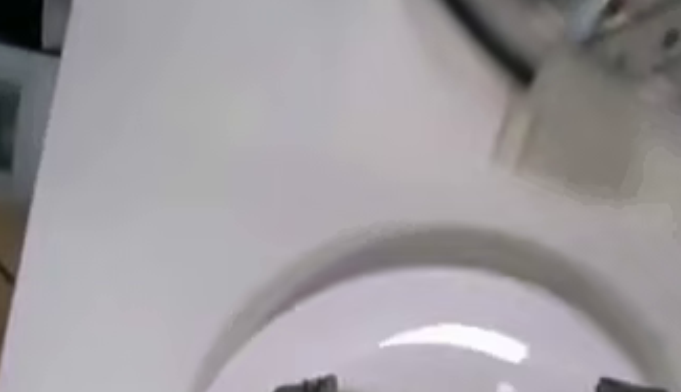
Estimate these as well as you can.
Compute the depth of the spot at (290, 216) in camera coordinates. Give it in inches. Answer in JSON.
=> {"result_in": 17.4}
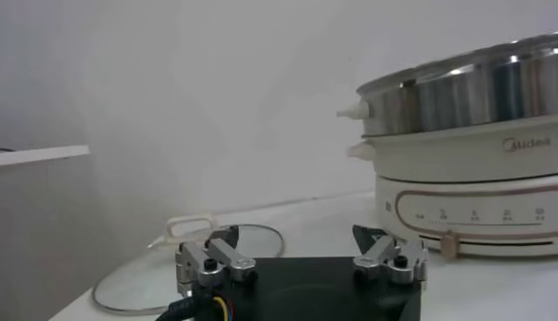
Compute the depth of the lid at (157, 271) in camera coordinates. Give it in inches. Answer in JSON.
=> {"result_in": 17.3}
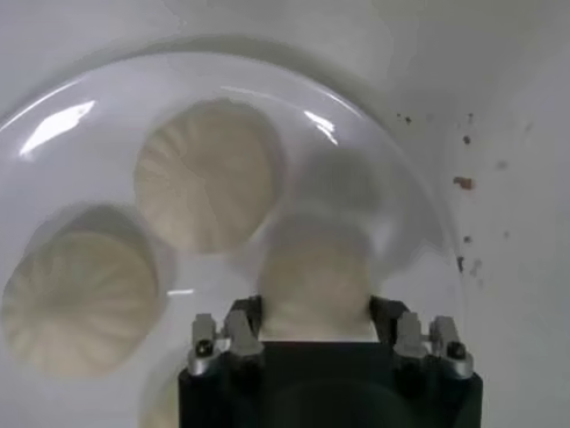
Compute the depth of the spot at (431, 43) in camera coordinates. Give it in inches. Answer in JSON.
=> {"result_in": 10.1}
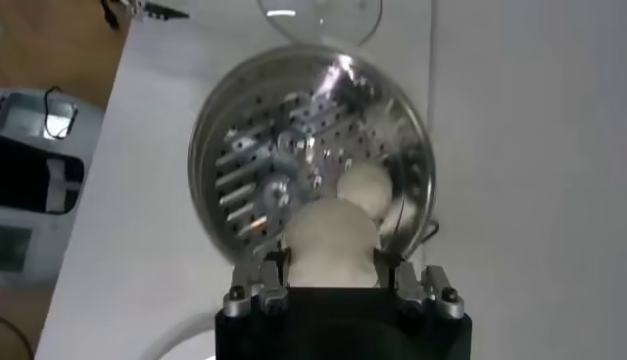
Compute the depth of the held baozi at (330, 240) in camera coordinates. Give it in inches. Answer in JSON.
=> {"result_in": 9.0}
